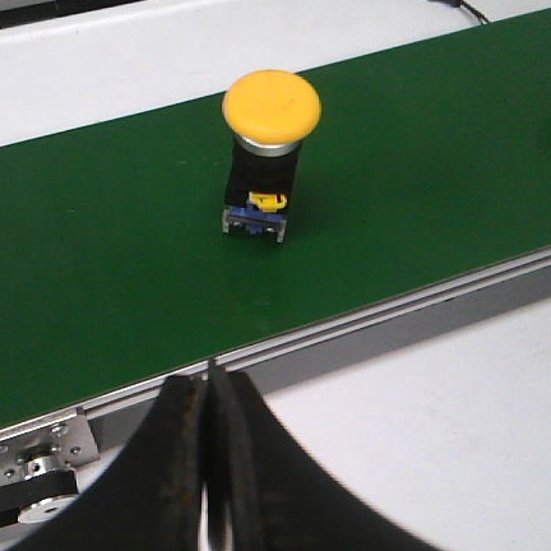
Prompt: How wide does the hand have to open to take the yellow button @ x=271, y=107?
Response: 3.7 cm

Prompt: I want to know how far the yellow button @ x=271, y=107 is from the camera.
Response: 23.4 cm

